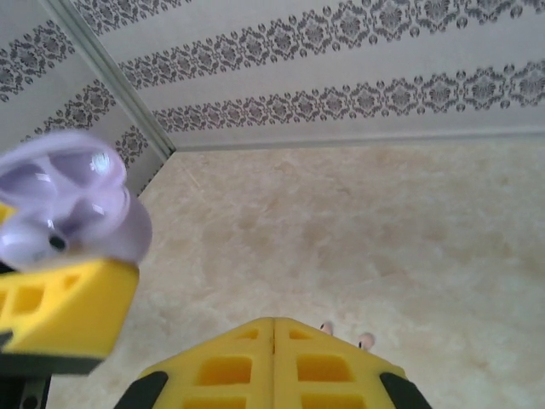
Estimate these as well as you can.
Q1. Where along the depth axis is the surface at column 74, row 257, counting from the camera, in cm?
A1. It's about 10.7 centimetres away.

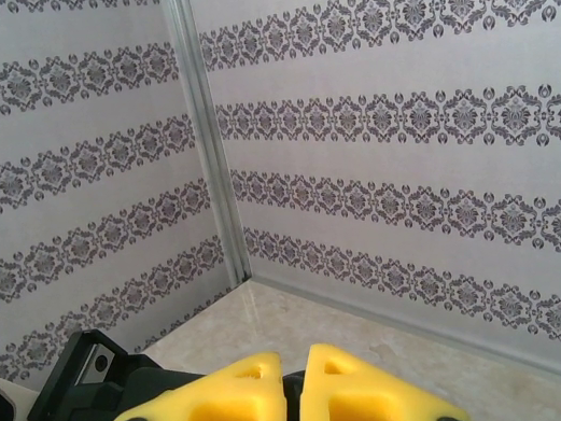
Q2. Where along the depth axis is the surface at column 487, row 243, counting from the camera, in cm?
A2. It's about 57.3 centimetres away.

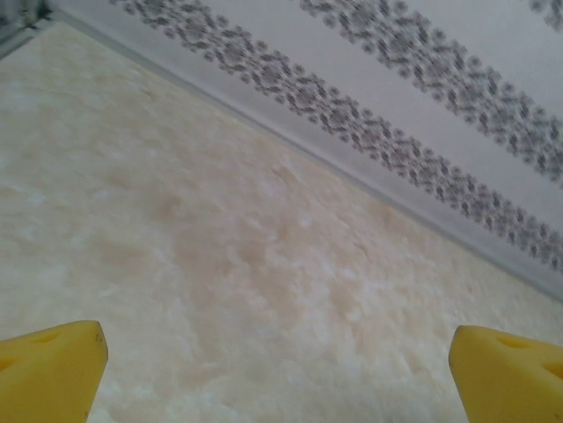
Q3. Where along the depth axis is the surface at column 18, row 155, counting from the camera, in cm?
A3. It's about 34.8 centimetres away.

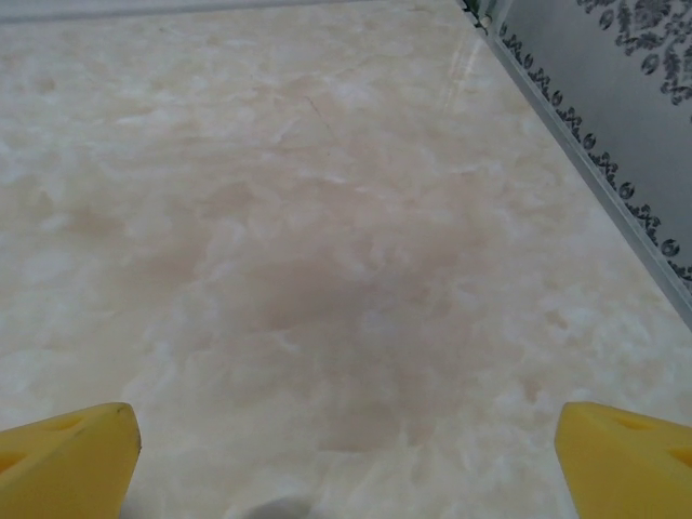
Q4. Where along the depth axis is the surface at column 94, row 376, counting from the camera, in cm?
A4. It's about 21.2 centimetres away.

